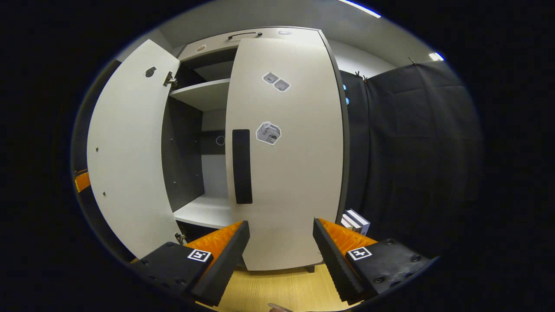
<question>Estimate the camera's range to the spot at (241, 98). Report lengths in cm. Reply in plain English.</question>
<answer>In camera coordinates, the spot at (241, 98) has a depth of 26.2 centimeters.</answer>
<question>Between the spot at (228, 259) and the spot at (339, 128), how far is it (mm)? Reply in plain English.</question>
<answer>The estimated distance from the spot at (228, 259) to the spot at (339, 128) is 317 millimeters.</answer>
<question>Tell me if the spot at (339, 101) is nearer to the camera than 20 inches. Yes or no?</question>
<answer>yes</answer>
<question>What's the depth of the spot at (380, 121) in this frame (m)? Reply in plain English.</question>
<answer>From the viewpoint of this photo, the spot at (380, 121) is 0.808 meters away.</answer>
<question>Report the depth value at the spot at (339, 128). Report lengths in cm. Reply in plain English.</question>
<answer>From the viewpoint of this photo, the spot at (339, 128) is 28.1 centimeters away.</answer>
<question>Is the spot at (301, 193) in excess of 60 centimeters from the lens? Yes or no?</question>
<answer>no</answer>
